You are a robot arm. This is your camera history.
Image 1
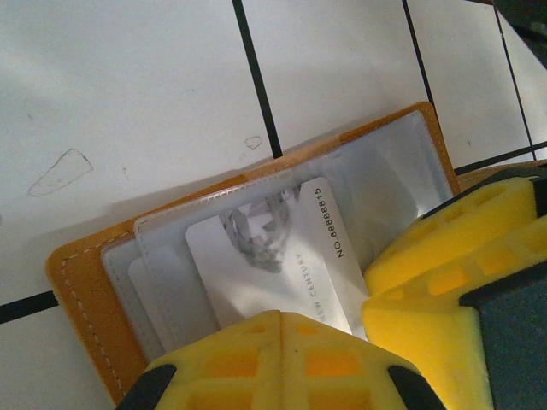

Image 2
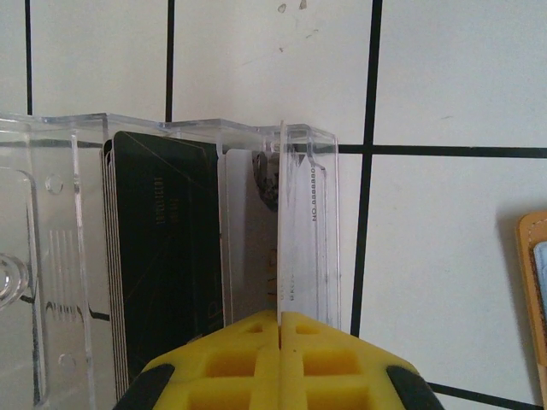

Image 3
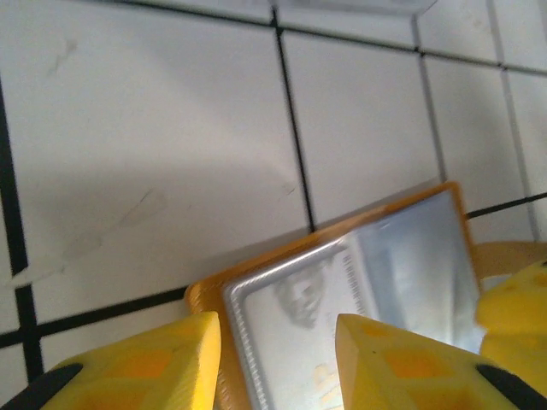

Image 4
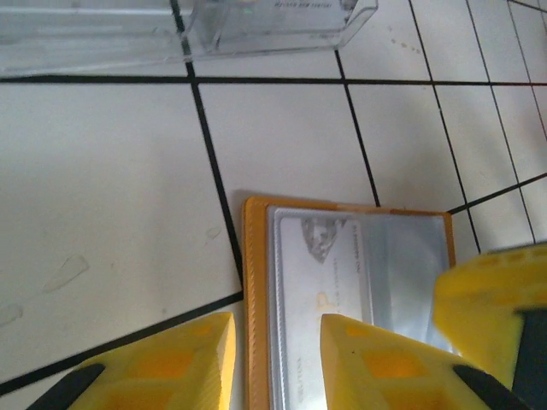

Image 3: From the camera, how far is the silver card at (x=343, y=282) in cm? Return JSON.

{"estimate_cm": 13.7}

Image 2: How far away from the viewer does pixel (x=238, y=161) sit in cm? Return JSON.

{"estimate_cm": 11.8}

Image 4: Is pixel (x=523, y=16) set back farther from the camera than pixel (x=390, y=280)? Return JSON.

{"estimate": true}

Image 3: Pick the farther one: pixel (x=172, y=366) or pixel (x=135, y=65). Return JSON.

{"estimate": "pixel (x=135, y=65)"}

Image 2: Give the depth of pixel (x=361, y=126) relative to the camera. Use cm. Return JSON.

{"estimate_cm": 14.4}

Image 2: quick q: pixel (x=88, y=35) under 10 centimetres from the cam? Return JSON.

{"estimate": false}

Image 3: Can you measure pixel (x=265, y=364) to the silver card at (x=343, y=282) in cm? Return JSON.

{"estimate_cm": 4.3}

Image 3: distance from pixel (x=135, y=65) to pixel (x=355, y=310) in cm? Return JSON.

{"estimate_cm": 12.3}

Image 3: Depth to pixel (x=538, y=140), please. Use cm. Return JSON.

{"estimate_cm": 26.5}

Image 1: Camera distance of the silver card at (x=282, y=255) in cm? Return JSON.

{"estimate_cm": 10.1}

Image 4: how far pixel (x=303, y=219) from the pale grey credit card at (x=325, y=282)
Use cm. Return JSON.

{"estimate_cm": 3.2}

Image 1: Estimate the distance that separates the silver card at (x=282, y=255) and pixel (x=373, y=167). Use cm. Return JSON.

{"estimate_cm": 5.6}

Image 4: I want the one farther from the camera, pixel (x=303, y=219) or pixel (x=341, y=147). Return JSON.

{"estimate": "pixel (x=341, y=147)"}

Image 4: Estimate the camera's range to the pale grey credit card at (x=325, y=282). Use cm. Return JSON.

{"estimate_cm": 16.5}

